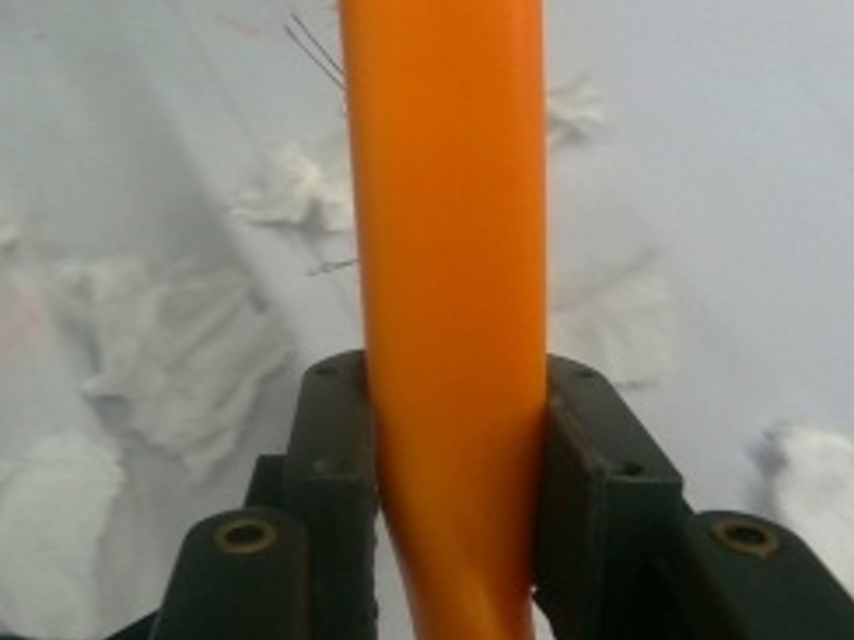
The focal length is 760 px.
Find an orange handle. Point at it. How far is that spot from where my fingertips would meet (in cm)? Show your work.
Where the fingertips would meet: pixel (439, 432), depth ~ 11.2 cm
Orange handle: pixel (446, 218), depth ~ 8.3 cm
Forward = object depth - fingertip depth = 8.3 - 11.2 = -2.9 cm
Right of the fingertips ~ -0.2 cm
Down from the fingertips ~ -2.5 cm
Distance = sqrt(forward**2 + right**2 + down**2) = sqrt((-2.9)**2 + (-0.2)**2 + (-2.5)**2) = 3.8 cm
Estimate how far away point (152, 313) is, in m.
0.203
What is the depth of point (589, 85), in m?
0.286
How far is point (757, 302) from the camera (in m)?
0.249
